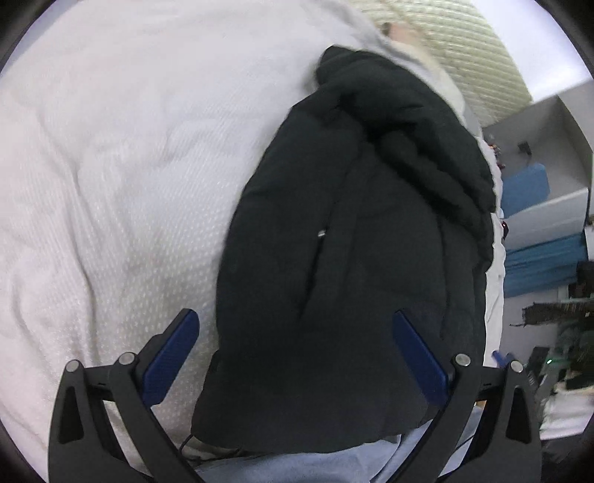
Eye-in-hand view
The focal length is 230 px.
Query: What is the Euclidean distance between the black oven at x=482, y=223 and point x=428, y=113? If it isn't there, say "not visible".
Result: not visible
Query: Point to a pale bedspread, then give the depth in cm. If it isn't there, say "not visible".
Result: x=111, y=185, 13.2 cm
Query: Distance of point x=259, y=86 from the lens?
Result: 22.1 cm.
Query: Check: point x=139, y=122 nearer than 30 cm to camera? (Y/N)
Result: Y.
